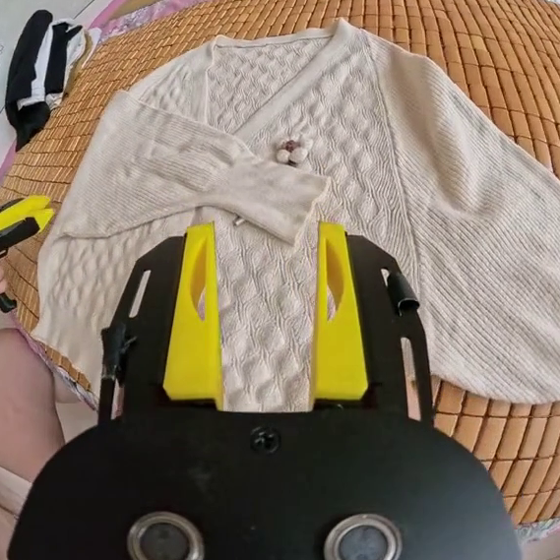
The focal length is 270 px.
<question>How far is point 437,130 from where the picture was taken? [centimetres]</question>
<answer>25.3</answer>
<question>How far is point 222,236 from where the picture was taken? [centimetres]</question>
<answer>29.9</answer>
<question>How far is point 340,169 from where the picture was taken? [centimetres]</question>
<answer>28.3</answer>
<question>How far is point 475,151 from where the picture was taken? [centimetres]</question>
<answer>24.1</answer>
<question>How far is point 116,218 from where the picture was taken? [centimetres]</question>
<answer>35.3</answer>
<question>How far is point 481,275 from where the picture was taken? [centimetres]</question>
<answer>22.5</answer>
